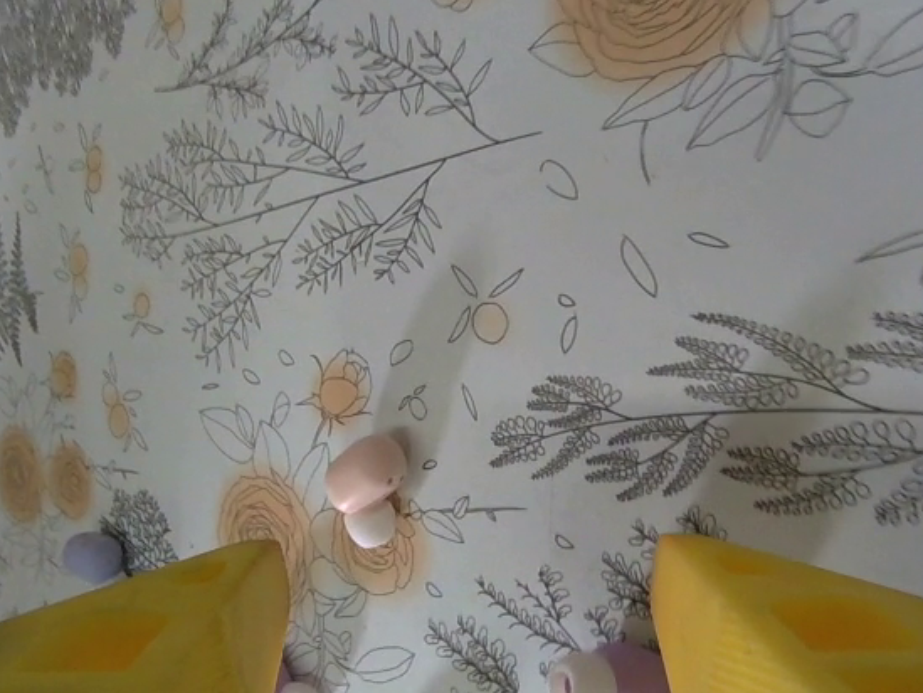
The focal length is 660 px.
Quick check: how far is the lilac earbud near 612,682 from the pink earbud near 369,470?
Answer: Just about 6.5 cm.
How far back from the lens is the lilac earbud near 612,682?
Answer: I'd say 11.9 cm.
How wide is the pink earbud near 369,470, for grasping purposes?
Answer: About 1.5 cm, judging by the image.
What is the distance between the camera and the pink earbud near 369,470?
Answer: Depth: 14.8 cm.
